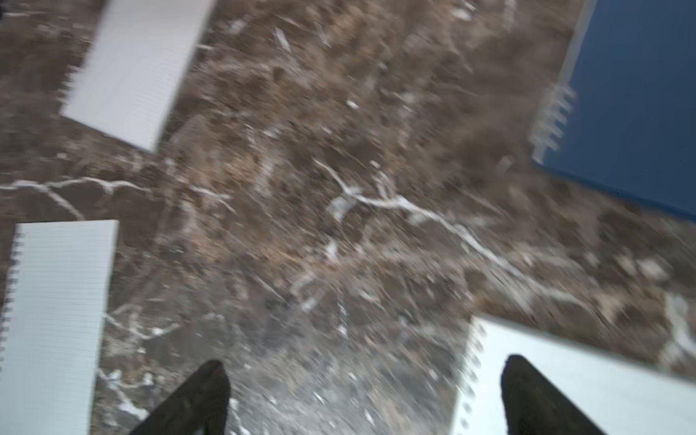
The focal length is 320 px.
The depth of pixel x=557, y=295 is 22 centimeters.
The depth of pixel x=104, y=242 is 35 centimeters.
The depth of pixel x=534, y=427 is 8 centimeters.
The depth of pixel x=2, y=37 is 46 centimeters.
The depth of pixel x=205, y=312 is 30 centimeters.
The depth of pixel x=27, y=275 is 38 centimeters.
